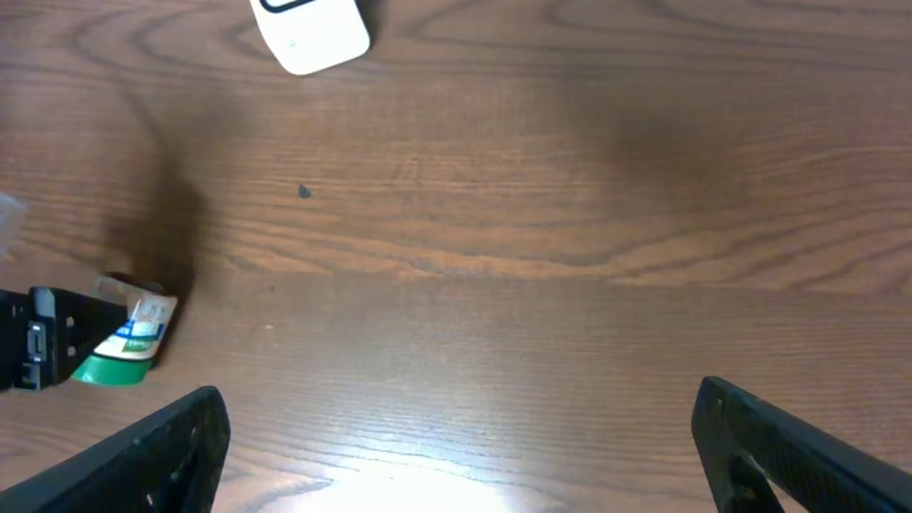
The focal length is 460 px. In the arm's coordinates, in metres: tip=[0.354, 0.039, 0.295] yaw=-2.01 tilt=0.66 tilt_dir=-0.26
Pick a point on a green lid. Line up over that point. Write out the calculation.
Green lid: at (103, 371)
Where the gripper would land: (502, 373)
Error right in the image ≈ -0.324 m
Error up in the image ≈ -0.002 m
Image right, in the arm's axes = (cos(yaw), sin(yaw)) = (cos(-2.01), sin(-2.01)) = (-0.425, -0.905)
Image up, in the arm's axes = (-sin(yaw), cos(yaw)) = (0.905, -0.425)
Move = error right × image right + error up × image up = -0.324 × (-0.425, -0.905) + (-0.002) × (0.905, -0.425) = (0.136, 0.294) m
Goal = tip + move = (0.354, 0.039) + (0.136, 0.294) = (0.490, 0.333) m
Length of the move = √(0.136² + 0.294²) = 0.324 m
Lined up before moving (within 0.02 m)? 0.324 ≥ 0.02, so no
